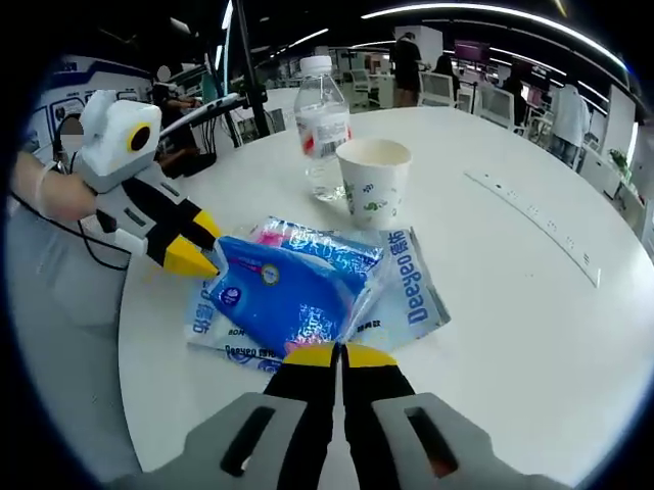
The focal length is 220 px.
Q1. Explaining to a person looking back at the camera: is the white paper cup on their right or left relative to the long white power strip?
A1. Right.

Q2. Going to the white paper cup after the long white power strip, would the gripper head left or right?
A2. Left.

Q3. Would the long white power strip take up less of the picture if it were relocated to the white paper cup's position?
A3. No.

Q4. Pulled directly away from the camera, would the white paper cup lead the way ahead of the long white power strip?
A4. No.

